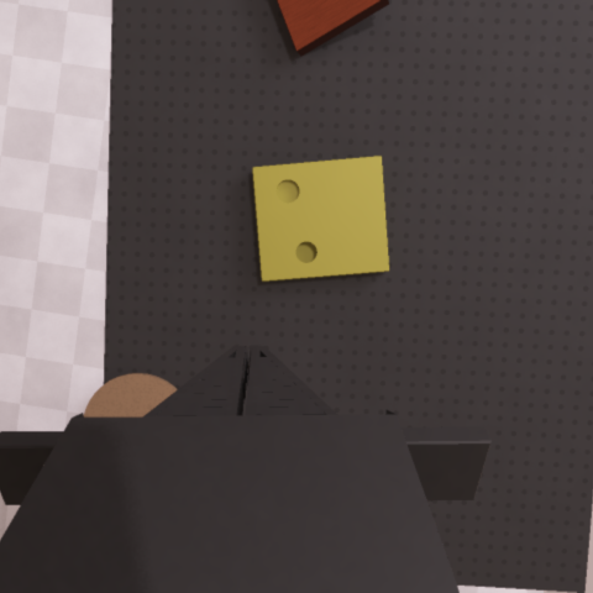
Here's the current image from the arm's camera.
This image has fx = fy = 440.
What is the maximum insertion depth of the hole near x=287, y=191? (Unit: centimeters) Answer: 0.5
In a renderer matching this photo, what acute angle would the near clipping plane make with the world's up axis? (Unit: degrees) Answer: 87
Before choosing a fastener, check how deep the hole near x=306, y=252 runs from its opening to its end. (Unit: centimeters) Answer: 0.8
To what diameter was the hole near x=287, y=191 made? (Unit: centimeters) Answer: 1.9
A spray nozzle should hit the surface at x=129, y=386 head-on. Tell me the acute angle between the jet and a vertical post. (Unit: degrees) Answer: 0
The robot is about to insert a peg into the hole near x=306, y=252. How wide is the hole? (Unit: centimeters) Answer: 1.7
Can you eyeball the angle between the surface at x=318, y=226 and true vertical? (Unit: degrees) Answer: 90
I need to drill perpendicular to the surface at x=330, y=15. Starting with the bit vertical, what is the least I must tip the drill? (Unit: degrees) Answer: 19
